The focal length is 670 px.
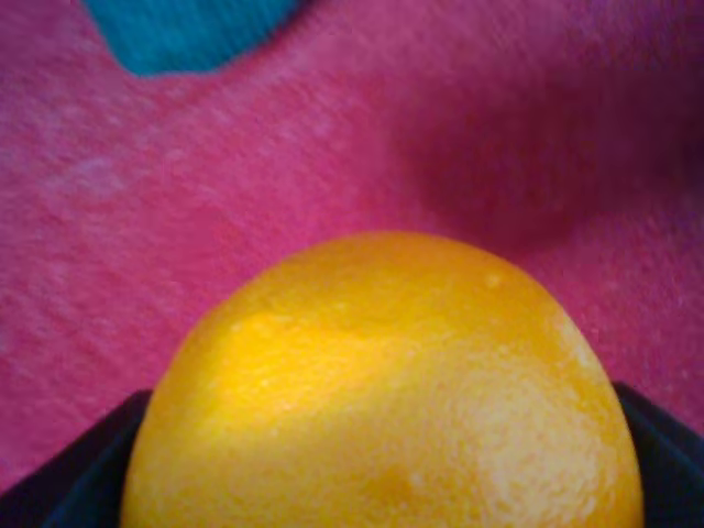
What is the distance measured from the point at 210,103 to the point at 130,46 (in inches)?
1.34

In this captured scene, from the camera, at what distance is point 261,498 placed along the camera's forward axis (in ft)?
0.24

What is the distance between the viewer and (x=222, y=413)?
79 mm

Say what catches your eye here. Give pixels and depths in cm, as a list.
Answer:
- orange [385, 385]: 7.7 cm

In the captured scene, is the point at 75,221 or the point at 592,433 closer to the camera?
the point at 592,433

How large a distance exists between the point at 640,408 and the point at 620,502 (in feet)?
0.10

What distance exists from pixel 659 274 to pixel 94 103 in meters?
0.20

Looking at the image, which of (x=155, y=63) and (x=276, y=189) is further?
(x=276, y=189)

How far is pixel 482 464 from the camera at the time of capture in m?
0.07

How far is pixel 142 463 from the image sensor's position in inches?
3.44

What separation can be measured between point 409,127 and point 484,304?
13.6 centimetres

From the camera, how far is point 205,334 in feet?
0.30

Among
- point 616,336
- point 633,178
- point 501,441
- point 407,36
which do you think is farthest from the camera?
point 616,336

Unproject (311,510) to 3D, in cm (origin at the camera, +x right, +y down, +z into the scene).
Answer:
(-0.5, 2.6, 7.3)

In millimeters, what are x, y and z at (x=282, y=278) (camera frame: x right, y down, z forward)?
(-11, 1, 94)

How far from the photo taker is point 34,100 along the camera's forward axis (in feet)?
0.67

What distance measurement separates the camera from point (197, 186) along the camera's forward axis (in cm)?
21.8

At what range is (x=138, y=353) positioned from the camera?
0.24 meters
